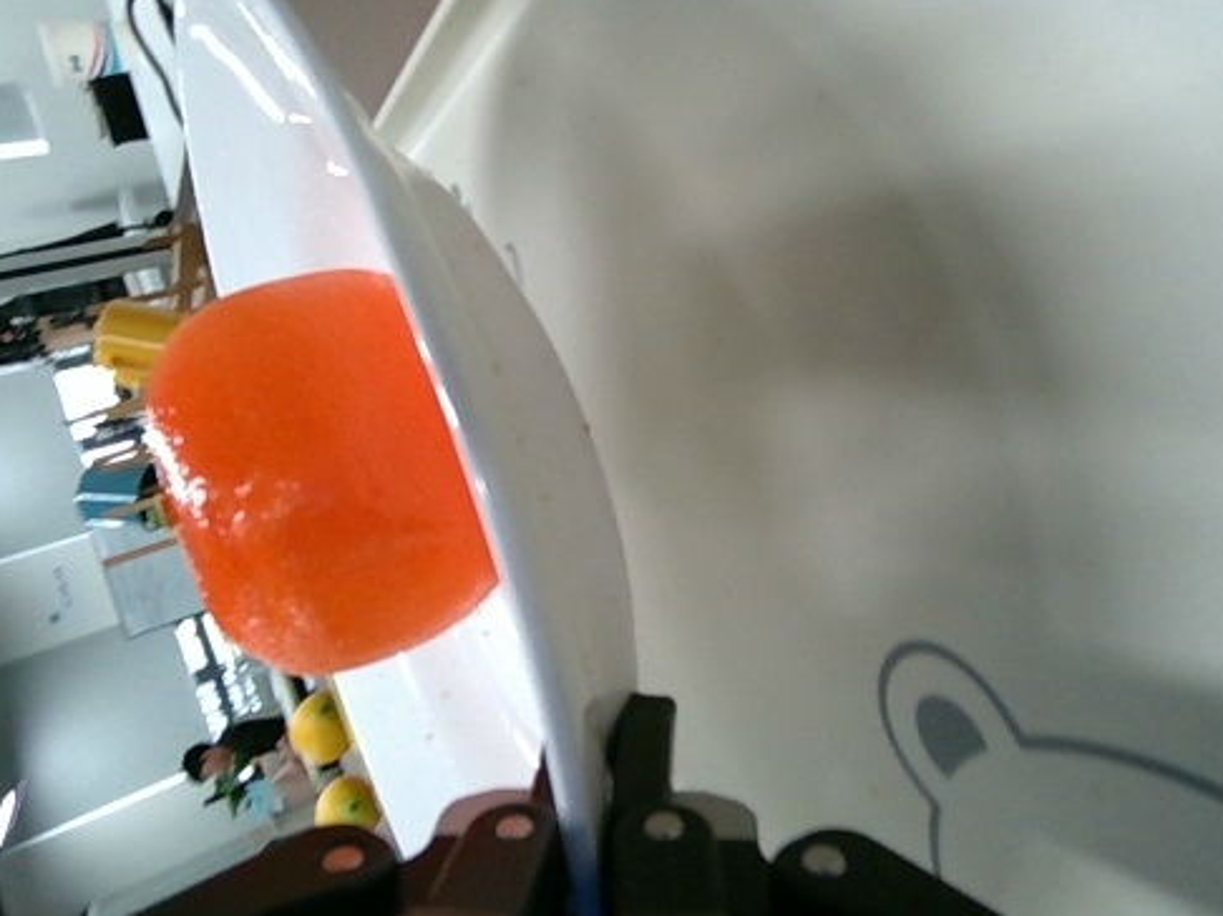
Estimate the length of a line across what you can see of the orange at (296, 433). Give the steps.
True span ≈ 6.5 cm
Opposite edges: (249, 291), (371, 657)
Span in the image = √((371 - 249)² + (657 - 291)²) = 386 px
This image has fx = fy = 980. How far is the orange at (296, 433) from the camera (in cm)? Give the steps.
Distance from the camera = focal length · true span / span in the image = 980 · 6.5 / 386 = 16.5 cm
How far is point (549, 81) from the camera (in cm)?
22.0
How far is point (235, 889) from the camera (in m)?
0.10
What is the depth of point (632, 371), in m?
0.22
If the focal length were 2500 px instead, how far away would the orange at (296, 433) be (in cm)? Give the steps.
Distance from the camera = focal length · true span / span in the image = 2500 · 6.5 / 386 = 42.1 cm
